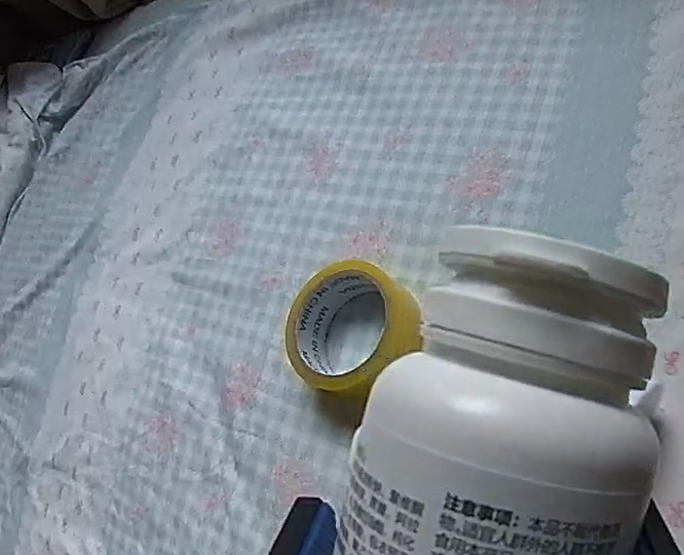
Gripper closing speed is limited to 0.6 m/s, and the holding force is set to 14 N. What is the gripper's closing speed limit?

0.6 m/s

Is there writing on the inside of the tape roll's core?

Yes, there is.

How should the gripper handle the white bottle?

Hold it steadily around the body with gentle pressure and keep it upright so the lid stays clear.

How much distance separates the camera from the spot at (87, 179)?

Approx. 78.1 cm.

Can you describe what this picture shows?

A white plastic bottle with printed Chinese text is held up close to the camera above a checked, floral cloth with a roll of yellow tape on it.

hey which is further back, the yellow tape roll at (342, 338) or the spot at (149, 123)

The spot at (149, 123).

